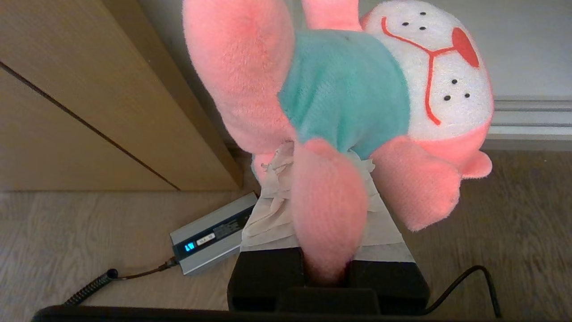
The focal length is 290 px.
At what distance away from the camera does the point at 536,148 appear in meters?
0.742

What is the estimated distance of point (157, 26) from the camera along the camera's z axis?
1.337ft

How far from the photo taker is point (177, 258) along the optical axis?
652 mm

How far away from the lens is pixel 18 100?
0.382m

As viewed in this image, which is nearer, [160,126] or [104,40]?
[104,40]

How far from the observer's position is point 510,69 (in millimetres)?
749

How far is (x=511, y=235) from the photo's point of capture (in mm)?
673

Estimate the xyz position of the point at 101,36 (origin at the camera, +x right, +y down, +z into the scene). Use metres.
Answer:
(-0.180, -0.123, 0.282)

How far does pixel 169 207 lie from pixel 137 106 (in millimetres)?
423

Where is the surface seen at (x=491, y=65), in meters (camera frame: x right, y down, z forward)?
(0.542, -0.256, 0.755)

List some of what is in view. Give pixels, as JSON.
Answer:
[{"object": "pink plush toy", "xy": [348, 98]}]

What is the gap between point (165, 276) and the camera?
692 mm

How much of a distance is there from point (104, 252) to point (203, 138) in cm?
48.3

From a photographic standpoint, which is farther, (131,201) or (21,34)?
(131,201)

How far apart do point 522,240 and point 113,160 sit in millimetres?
912

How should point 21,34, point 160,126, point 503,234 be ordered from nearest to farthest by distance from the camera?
point 21,34 → point 160,126 → point 503,234

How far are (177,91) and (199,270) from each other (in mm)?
450

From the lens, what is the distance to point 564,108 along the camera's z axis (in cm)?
70.9
